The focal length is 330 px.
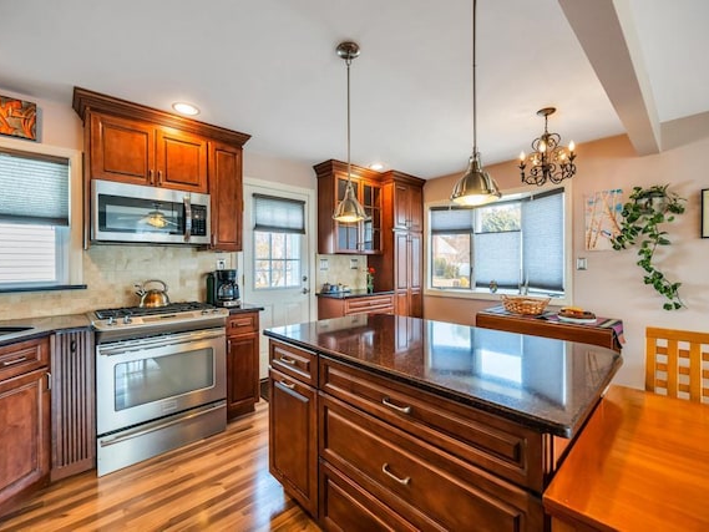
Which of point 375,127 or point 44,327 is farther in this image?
point 375,127

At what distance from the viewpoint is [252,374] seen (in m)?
2.87

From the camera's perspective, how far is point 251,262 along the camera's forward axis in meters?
3.55

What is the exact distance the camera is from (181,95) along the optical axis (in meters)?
2.36

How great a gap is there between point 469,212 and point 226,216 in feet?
10.1

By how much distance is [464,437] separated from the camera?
102 cm

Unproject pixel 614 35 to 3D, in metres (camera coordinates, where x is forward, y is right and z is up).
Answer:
(1.41, 1.09, 0.96)

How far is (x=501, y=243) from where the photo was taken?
418 centimetres

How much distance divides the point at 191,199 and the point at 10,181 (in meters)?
1.10

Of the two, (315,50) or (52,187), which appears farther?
(52,187)

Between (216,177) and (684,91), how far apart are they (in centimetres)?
365

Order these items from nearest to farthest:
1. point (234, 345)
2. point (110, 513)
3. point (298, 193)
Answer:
point (110, 513)
point (234, 345)
point (298, 193)

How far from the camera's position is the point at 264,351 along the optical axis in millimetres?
3609

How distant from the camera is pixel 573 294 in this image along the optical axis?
347 cm

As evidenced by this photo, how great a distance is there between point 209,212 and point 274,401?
69.4 inches

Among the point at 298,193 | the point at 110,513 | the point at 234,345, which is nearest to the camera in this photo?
the point at 110,513

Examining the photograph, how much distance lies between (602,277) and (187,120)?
4.05m

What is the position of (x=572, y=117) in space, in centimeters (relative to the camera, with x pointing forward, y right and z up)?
(281, 181, 124)

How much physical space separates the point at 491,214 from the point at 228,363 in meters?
3.51

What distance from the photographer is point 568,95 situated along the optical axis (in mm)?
2432

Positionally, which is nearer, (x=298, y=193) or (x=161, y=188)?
(x=161, y=188)

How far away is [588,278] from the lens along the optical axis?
3379 mm

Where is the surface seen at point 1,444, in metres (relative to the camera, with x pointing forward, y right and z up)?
(1.71, -1.83, -0.93)
